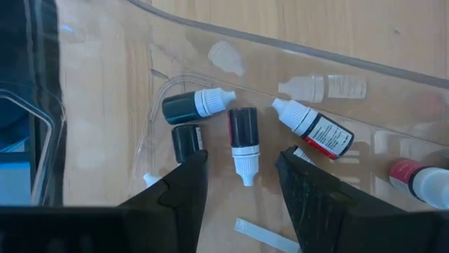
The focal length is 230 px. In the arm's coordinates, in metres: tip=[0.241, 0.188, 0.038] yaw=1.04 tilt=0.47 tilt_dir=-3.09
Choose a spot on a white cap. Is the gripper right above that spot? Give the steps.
White cap: at (246, 164)
Spot straight below the gripper: (253, 158)
Gap right in the picture ≈ -0.004 m
Gap up in the picture ≈ -0.003 m
Picture right, in the arm's axes = (cos(yaw), sin(yaw)) = (cos(1.04), sin(1.04)) = (0.506, 0.862)
Picture up, in the arm's axes = (-sin(yaw), cos(yaw)) = (-0.862, 0.506)
Move = gap right × picture right + gap up × picture up = -0.004 × (0.506, 0.862) + (-0.003) × (-0.862, 0.506) = (0.001, -0.005) m
Goal = tip + move = (0.241, 0.188) + (0.001, -0.005) = (0.242, 0.183) m
Length of the move = √(0.001² + (-0.005)²) = 0.005 m
Lined up (within 0.02 m)? 0.005 < 0.02, so yes
